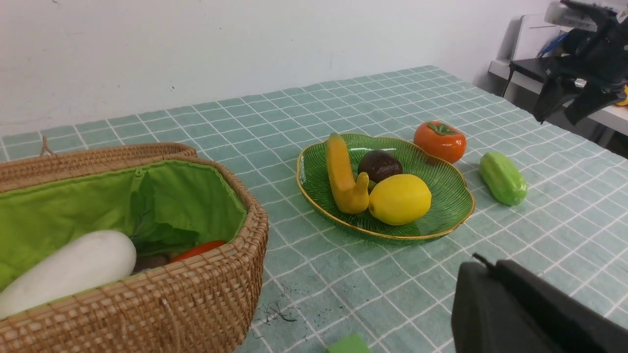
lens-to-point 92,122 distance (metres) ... 0.723
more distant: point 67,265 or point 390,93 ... point 390,93
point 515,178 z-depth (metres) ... 0.652
